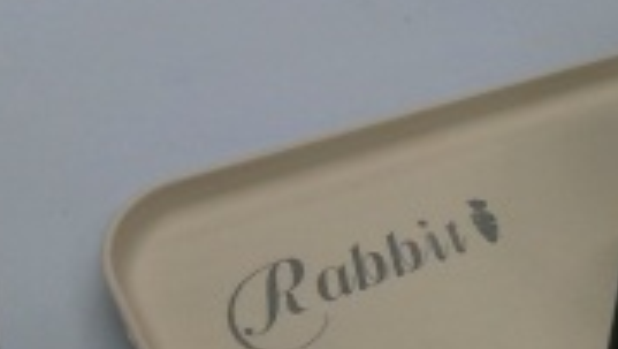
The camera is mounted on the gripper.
**Need depth of the spot at pixel (x=374, y=119) from the camera. Tell me briefly.**
Roughly 29.8 cm from the viewpoint.

**Can you tell how far the spot at pixel (x=163, y=133) is from the camera? Tell me briefly.**
That's 27.9 cm.

**Tell me how far into the scene the spot at pixel (x=547, y=336) sits, measured from the camera. Tell me briefly.**
Close to 22.4 cm.

**quick check: the spot at pixel (x=77, y=329) or the spot at pixel (x=101, y=101) closer to cam? Tell me briefly.**
I'd say the spot at pixel (x=77, y=329).

**Looking at this photo, what's the depth of the spot at pixel (x=101, y=202)? Tell me briefly.**
Depth: 24.7 cm.

**Say the depth of the spot at pixel (x=454, y=233). Tell me briefly.**
Depth: 25.2 cm.

**Calculate the distance from the spot at pixel (x=374, y=119) to the spot at pixel (x=77, y=329). Tell me briefly.**
I'd say 14.5 cm.

